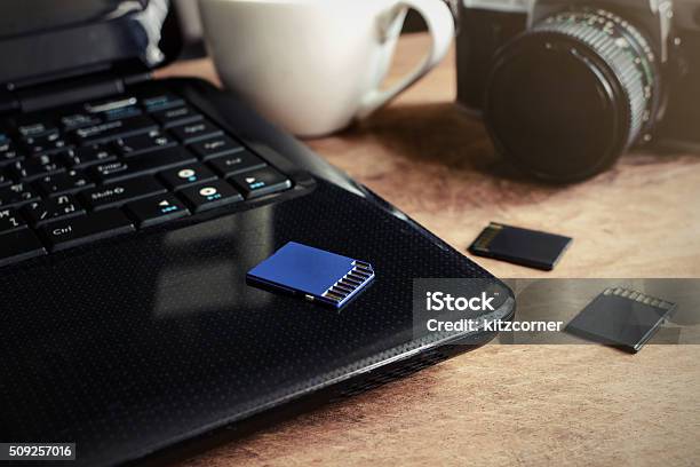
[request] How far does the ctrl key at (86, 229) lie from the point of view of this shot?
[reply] 43.7 cm.
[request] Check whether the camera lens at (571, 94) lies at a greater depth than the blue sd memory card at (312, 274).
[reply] Yes.
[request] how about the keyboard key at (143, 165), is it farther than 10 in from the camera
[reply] Yes.
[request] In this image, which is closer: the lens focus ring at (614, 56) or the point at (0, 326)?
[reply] The point at (0, 326).
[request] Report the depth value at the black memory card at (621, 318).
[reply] 41.9 cm.
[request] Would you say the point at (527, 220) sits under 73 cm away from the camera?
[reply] Yes.
